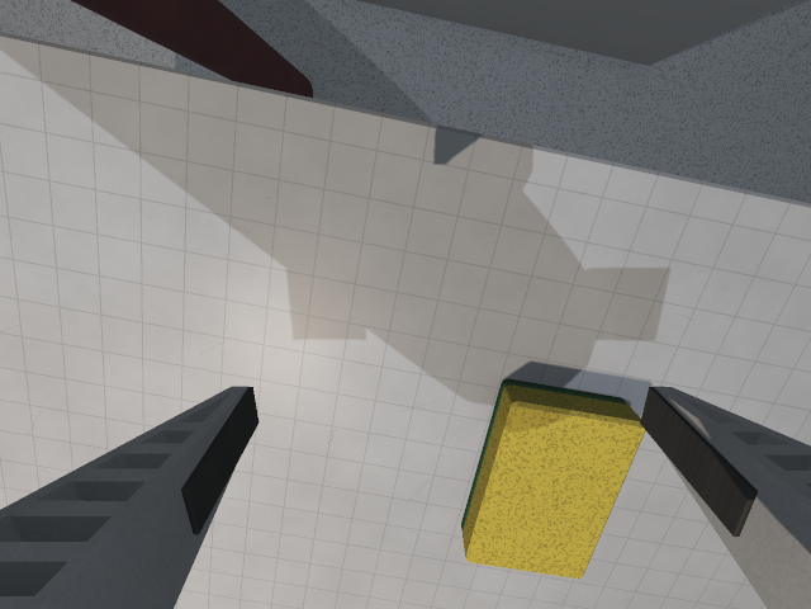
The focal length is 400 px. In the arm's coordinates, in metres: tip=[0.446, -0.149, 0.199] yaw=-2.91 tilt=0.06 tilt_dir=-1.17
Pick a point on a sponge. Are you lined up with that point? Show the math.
Sponge: at (548, 477)
Where the gripper would land: (430, 281)
Error right in the image ≈ 0.064 m
Error up in the image ≈ -0.102 m
Image right, in the arm's axes = (cos(yaw), sin(yaw)) = (cos(-2.91), sin(-2.91)) = (-0.973, -0.230)
Image up, in the arm's axes = (-sin(yaw), cos(yaw)) = (0.230, -0.973)
Move = error right · image right + error up · image up = 0.064 · (-0.973, -0.230) + (-0.102) · (0.230, -0.973) = (-0.086, 0.085) m
Goal = tip + move = (0.446, -0.149) + (-0.086, 0.085) = (0.360, -0.064) m
Distance to move = √((-0.086)² + 0.085²) = 0.121 m
Lined up (within 0.02 m)? 0.121 ≥ 0.02, so no
